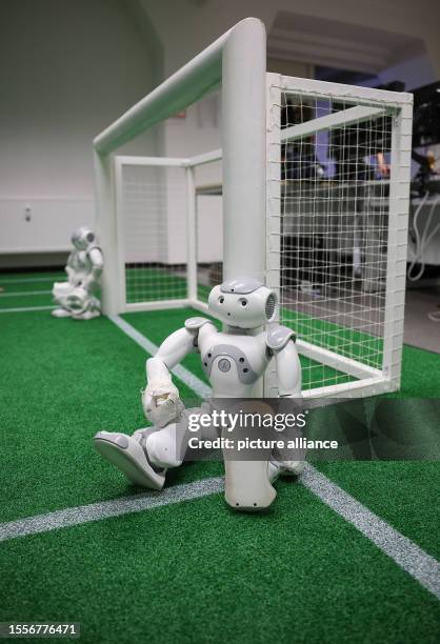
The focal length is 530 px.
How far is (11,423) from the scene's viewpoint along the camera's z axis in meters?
2.15

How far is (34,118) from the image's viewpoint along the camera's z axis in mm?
7742

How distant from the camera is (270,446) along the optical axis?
1551 millimetres

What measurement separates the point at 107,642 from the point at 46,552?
35cm

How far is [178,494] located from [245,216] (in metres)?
0.85

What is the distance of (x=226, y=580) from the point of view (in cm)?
120

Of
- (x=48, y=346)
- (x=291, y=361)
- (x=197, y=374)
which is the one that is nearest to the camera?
(x=291, y=361)

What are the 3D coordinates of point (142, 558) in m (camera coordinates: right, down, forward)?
(-0.19, 0.58, 1.29)

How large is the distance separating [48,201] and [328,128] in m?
6.18

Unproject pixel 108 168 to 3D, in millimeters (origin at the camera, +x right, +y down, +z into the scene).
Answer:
(-880, -1213, 4184)

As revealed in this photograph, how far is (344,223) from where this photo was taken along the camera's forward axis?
6.02 metres

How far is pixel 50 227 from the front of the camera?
7816 mm

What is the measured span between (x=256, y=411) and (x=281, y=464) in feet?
0.69

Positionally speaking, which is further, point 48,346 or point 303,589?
point 48,346

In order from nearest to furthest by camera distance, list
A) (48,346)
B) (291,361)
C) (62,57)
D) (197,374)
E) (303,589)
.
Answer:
1. (303,589)
2. (291,361)
3. (197,374)
4. (48,346)
5. (62,57)

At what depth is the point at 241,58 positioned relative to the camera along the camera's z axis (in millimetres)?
1466

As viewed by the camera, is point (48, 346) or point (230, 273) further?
point (48, 346)

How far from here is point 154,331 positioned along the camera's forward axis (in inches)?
152

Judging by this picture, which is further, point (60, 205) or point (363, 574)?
point (60, 205)

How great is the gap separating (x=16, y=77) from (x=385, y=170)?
5.94 meters

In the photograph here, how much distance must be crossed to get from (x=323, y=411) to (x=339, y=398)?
149 mm

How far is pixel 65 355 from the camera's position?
3.23 metres

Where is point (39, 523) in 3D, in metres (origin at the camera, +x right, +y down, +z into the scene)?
(-0.49, 0.55, 1.44)
